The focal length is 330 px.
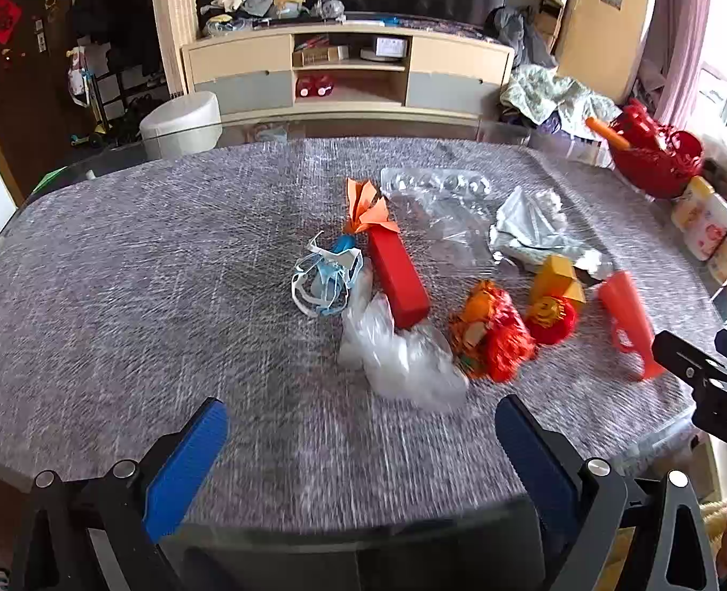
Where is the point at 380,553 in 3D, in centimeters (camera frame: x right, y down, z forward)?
(0.8, 12.9, 12.8)

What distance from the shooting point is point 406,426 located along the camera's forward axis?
169 millimetres

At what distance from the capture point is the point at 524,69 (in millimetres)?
1200

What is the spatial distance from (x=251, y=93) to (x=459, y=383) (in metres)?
1.52

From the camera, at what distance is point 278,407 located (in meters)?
0.17

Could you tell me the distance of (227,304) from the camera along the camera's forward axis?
21.5cm

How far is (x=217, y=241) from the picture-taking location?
25.6cm

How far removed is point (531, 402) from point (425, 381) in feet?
0.25

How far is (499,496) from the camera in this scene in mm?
142

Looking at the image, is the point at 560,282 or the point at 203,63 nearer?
the point at 560,282

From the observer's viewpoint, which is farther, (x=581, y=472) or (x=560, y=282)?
(x=560, y=282)

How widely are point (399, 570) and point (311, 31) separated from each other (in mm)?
1592

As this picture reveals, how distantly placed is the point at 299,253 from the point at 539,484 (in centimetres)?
21.8

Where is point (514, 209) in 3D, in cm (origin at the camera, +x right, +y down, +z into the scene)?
(13.0, -7.5, 25.7)

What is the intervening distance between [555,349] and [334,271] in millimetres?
164

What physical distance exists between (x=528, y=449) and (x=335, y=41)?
166.7 cm

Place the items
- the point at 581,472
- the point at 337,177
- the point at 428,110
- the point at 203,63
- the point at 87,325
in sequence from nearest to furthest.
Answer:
1. the point at 581,472
2. the point at 87,325
3. the point at 337,177
4. the point at 203,63
5. the point at 428,110

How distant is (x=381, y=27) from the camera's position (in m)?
1.06

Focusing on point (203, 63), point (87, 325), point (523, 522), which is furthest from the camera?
point (203, 63)

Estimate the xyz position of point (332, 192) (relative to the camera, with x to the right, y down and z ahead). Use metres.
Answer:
(-0.029, -0.099, 0.303)

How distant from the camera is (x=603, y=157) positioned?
454 mm

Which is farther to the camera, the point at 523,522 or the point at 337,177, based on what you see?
the point at 337,177

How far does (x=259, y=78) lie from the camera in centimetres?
116.5
